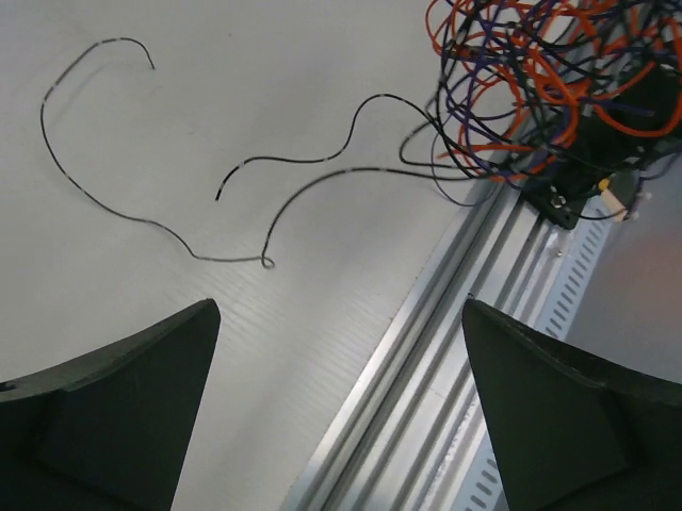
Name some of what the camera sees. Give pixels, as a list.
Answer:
- loose black strand (264, 262)
- cables (544, 85)

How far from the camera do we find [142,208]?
31.0cm

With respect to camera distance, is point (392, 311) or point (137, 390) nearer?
point (137, 390)

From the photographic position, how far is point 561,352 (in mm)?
91

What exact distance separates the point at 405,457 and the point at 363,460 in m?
0.037

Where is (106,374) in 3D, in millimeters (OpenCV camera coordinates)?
(-45, 22, 84)

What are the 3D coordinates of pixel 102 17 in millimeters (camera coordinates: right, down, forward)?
(-176, -194, 324)

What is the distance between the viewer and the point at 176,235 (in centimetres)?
31.3

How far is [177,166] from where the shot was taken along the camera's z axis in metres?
0.322

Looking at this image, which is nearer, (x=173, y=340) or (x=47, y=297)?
(x=173, y=340)

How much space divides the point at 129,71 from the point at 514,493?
365mm

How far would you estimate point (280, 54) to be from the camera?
36.3 centimetres

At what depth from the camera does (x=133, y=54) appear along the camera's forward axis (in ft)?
1.070

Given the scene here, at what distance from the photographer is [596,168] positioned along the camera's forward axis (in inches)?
16.70

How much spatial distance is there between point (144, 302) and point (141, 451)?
22.4 centimetres

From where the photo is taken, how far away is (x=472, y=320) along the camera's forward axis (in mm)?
139

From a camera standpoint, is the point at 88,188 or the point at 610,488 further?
the point at 88,188

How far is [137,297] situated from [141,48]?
0.199 metres
